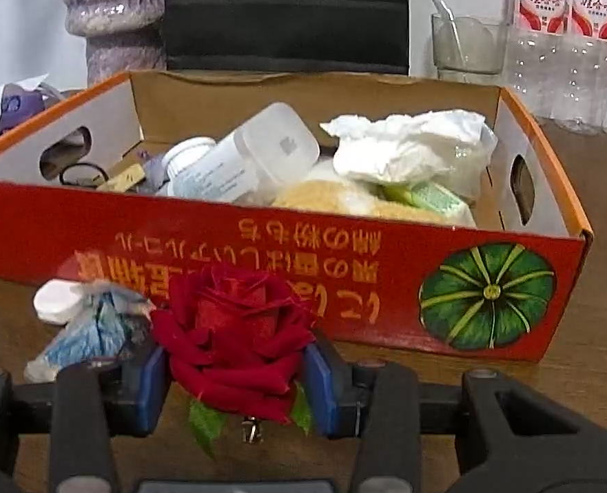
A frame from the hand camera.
**Judging by depth only, is the point at x=470, y=252 nearer to the viewer than the point at x=134, y=285?**
yes

**Is the point at x=224, y=210 at less than 52 cm from the camera?**
yes

**For the point at x=168, y=423 and the point at x=215, y=170, which is farther from the camera?**
In terms of distance to the camera, between the point at x=168, y=423 and the point at x=215, y=170 the larger belongs to the point at x=215, y=170.

**Does the point at x=180, y=113 sit beyond the 21 cm mark from the camera?**
yes

**Where along the depth axis is the point at x=116, y=220, counting from the camera, in cm?**
The photo places the point at x=116, y=220 at a depth of 22.5 cm.

